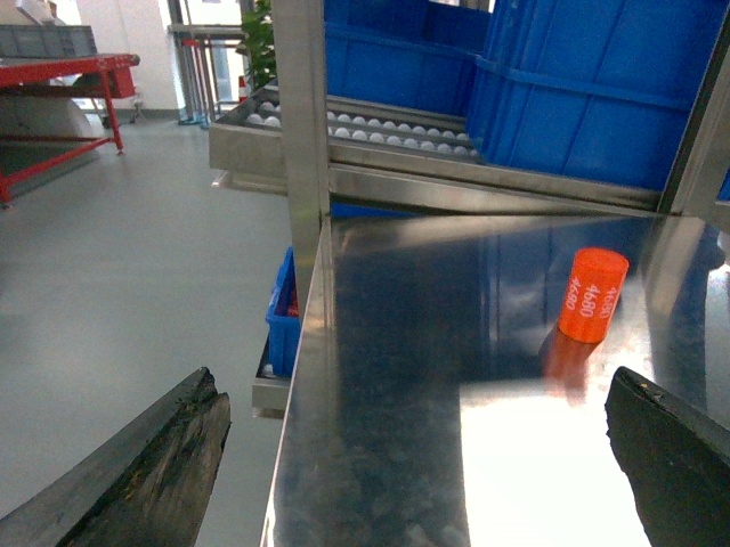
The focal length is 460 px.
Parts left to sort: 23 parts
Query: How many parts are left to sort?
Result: 23 parts
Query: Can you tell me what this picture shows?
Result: An orange cylinder marked 4680 stands on a shiny metal table, with a gripper's dark fingers in front and blue containers in the background.
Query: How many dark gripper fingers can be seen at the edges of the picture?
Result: Two dark gripper fingers can be seen.
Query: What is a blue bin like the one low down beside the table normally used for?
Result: It is normally used for storing or carrying things.
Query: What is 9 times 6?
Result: 54
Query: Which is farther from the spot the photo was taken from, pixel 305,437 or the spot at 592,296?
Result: spot at 592,296
